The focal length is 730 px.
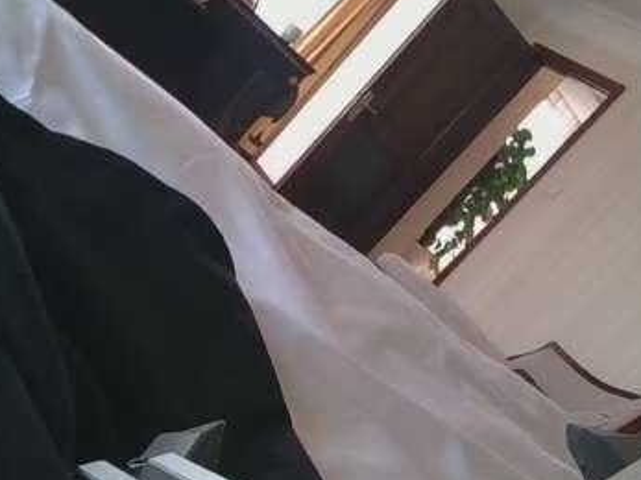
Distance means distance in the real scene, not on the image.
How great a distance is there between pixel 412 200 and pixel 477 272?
98.6 cm

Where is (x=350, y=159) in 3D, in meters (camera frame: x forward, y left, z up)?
(4.993, -0.210, 0.545)

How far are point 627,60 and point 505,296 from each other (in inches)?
68.03

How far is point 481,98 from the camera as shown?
512.5 centimetres

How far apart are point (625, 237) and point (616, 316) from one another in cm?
48.2

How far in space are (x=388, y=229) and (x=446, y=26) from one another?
4.869ft

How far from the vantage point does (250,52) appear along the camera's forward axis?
123.55 inches

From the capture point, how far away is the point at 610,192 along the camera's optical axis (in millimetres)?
4155

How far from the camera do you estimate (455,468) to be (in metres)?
0.390

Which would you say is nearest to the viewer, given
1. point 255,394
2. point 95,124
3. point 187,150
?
point 255,394

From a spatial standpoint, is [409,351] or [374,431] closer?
[374,431]

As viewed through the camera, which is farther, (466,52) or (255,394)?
(466,52)

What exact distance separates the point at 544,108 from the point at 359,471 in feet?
16.579

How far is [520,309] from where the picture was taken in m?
4.177

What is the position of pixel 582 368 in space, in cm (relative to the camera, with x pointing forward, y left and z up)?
(365.4, -136.6, -67.0)

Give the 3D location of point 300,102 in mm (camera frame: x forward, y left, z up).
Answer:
(4995, 130, 932)

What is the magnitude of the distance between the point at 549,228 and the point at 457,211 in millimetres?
1105

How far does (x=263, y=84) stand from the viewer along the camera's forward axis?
10.976 ft

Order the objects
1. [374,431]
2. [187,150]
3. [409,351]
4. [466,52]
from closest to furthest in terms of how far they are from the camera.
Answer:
1. [374,431]
2. [187,150]
3. [409,351]
4. [466,52]

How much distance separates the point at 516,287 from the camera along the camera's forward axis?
4.270 m

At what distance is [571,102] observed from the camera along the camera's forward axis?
15.823 feet

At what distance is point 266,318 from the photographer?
0.347 m

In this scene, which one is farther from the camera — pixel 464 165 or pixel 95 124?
pixel 464 165
